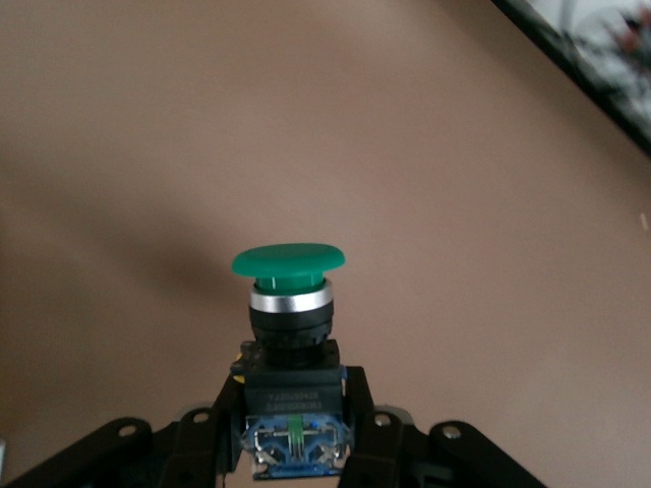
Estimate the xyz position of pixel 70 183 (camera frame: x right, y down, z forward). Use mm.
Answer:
(-223, -54, 338)

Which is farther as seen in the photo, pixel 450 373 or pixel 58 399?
pixel 450 373

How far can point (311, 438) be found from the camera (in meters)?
0.13

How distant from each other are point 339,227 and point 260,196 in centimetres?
7.9

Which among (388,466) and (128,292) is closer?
(388,466)

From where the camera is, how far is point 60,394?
347mm

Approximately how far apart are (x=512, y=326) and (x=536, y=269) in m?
0.07

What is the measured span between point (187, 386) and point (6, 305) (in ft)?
0.55

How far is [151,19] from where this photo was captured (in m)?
0.34

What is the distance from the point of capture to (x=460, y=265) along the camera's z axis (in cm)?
39.9

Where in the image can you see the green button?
(289,305)

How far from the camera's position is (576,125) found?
410 mm

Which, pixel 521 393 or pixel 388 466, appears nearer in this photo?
pixel 388 466

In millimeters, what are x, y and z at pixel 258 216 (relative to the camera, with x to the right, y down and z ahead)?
(-64, -27, 365)

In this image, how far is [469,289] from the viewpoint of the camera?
40.2cm

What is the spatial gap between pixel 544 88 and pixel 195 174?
0.36m

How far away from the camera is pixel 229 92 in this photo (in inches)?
13.93

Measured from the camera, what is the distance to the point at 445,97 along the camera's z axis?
15.19 inches
